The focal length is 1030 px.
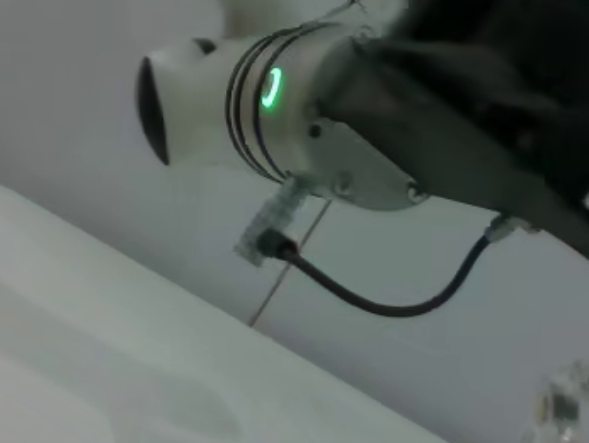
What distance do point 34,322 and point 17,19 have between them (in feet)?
0.841

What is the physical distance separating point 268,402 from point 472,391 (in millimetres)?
215

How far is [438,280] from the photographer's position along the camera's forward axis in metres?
0.787

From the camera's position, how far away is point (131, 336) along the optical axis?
2.100 ft

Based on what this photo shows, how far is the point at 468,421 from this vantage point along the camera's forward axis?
817 millimetres

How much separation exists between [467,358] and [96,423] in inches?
14.57

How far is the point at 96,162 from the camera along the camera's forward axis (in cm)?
76.3

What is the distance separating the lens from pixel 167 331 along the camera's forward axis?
68.0 cm

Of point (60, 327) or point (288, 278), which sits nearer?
point (60, 327)

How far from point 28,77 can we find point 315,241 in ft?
0.778

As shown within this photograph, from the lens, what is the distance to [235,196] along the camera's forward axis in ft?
2.516

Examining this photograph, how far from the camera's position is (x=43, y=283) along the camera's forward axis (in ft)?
2.093

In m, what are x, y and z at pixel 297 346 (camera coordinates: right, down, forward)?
(0.002, 0.097, 0.794)

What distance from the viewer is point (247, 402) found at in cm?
64.8

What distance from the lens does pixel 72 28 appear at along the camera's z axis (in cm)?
73.9

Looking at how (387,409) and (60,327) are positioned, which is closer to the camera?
(60,327)

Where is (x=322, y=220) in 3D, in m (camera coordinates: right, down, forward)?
(0.021, -0.001, 0.771)

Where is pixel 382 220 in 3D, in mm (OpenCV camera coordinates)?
(66, -1, 772)

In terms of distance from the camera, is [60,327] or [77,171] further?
[77,171]

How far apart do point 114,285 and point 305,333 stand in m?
0.165

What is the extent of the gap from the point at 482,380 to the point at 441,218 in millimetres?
139
